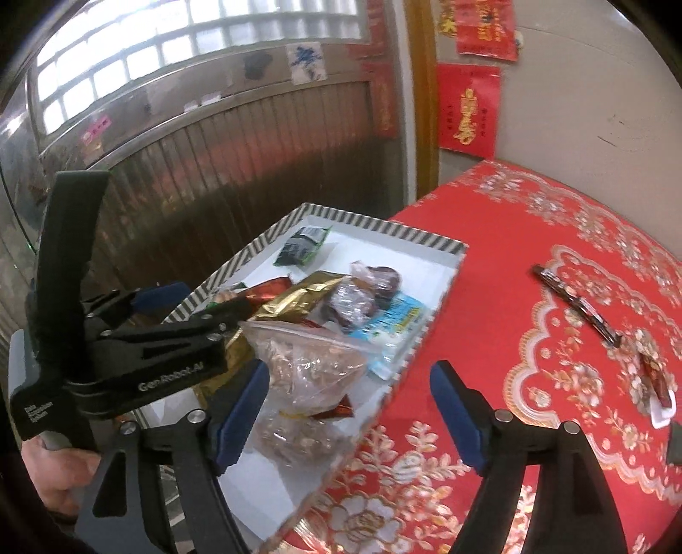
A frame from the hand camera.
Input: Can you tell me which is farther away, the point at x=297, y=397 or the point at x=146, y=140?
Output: The point at x=146, y=140, it's more distant.
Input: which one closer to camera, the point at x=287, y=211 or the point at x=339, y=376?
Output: Should be the point at x=339, y=376.
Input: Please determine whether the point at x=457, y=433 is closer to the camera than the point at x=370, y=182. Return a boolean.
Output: True
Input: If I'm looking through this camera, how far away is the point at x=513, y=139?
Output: I'd say 47.7 centimetres.
